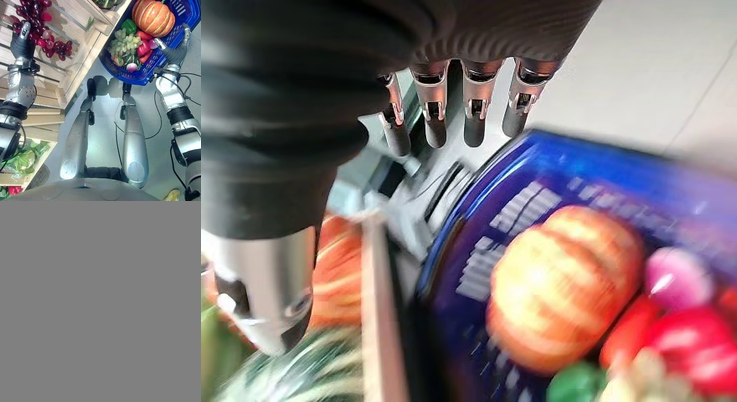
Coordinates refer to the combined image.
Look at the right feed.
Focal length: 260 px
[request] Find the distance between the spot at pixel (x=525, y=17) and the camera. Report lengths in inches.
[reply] 2.7 inches
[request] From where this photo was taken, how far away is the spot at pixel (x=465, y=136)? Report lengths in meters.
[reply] 0.179 meters
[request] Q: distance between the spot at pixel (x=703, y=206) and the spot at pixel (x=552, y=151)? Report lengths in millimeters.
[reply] 153 millimeters
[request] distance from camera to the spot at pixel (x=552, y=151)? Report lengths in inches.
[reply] 12.1 inches
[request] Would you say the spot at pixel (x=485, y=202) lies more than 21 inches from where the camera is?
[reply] no
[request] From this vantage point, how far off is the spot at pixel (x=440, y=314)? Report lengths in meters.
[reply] 0.362 meters
